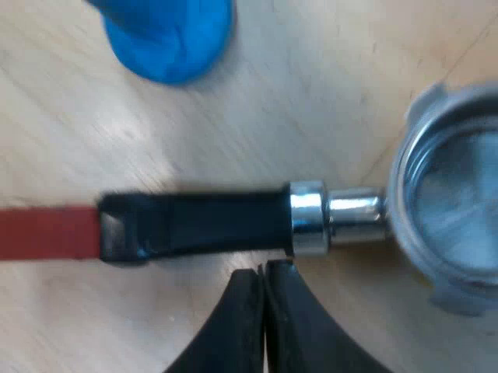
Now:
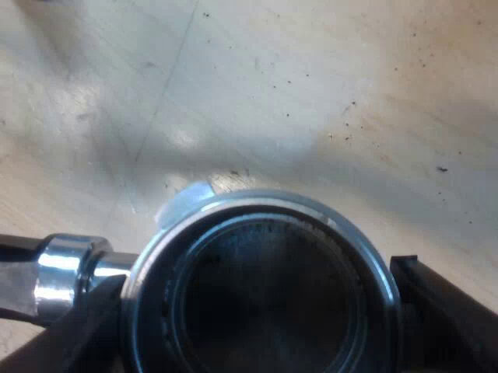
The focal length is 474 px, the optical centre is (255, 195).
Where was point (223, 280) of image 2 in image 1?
moved
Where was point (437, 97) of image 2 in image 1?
out of view
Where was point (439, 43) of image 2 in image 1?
out of view
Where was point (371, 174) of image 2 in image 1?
out of view
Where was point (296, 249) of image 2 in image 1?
moved
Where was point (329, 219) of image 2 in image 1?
moved
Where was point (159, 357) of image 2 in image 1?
on the gripper
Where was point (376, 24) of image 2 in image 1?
out of view
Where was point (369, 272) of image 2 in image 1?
on the gripper
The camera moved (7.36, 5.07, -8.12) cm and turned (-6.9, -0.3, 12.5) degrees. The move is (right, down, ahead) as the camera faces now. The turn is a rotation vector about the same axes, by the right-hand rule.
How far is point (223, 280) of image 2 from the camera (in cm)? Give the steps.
Same point in image 1: it moved, so can't triangulate
Depth ≈ 11.4 cm
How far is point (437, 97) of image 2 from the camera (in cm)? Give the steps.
Same point in image 1: out of view, so can't triangulate
Depth ≈ 22.3 cm
